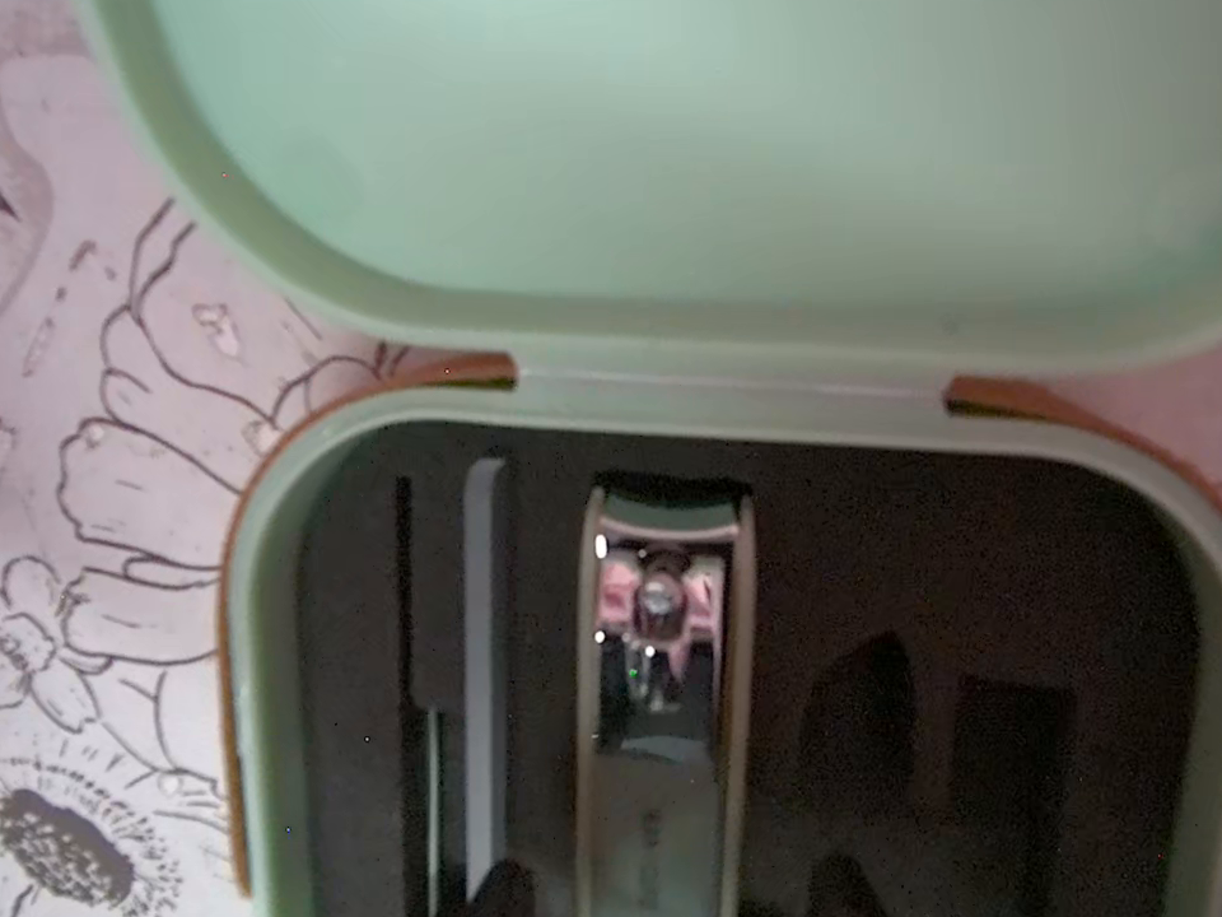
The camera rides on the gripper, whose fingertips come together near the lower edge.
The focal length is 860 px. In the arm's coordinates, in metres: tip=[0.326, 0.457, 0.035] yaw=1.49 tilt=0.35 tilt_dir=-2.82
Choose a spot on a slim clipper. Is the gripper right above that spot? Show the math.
Slim clipper: at (658, 707)
Spot straight below the gripper: (679, 895)
Error right in the image ~ -0.002 m
Error up in the image ~ 0.023 m
Image right, in the arm's axes = (cos(yaw), sin(yaw)) = (cos(1.49), sin(1.49)) = (0.081, 0.997)
Image up, in the arm's axes = (-sin(yaw), cos(yaw)) = (-0.997, 0.081)
Move = error right * image right + error up * image up = -0.002 * (0.081, 0.997) + 0.023 * (-0.997, 0.081) = (-0.023, 0.000) m
Goal = tip + move = (0.326, 0.457) + (-0.023, 0.000) = (0.303, 0.457) m
Length of the move = sqrt((-0.023)**2 + 0.000**2) = 0.023 m
Lined up (within 0.02 m)? 0.023 >= 0.02, so no
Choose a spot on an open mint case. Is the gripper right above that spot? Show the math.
Open mint case: at (262, 734)
Spot straight below the gripper: (679, 895)
Error right in the image ~ -0.047 m
Error up in the image ~ 0.016 m
Image right, in the arm's axes = (cos(yaw), sin(yaw)) = (cos(1.49), sin(1.49)) = (0.081, 0.997)
Image up, in the arm's axes = (-sin(yaw), cos(yaw)) = (-0.997, 0.081)
Move = error right * image right + error up * image up = -0.047 * (0.081, 0.997) + 0.016 * (-0.997, 0.081) = (-0.020, -0.046) m
Goal = tip + move = (0.326, 0.457) + (-0.020, -0.046) = (0.306, 0.411) m
Length of the move = sqrt((-0.020)**2 + (-0.046)**2) = 0.050 m
Lined up (within 0.02 m)? 0.050 >= 0.02, so no
